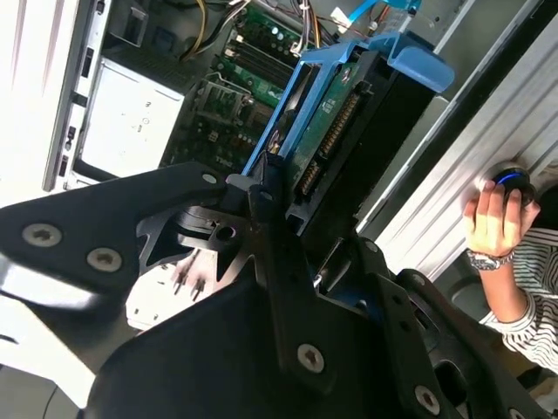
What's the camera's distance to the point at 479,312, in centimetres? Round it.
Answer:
80 cm
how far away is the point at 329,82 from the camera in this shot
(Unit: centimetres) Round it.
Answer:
14 cm
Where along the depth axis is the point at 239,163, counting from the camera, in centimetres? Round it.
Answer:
52 cm
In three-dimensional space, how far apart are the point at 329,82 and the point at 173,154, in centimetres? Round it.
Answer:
41 cm
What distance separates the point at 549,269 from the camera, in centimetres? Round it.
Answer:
78 cm
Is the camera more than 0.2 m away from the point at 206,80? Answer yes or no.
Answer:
yes
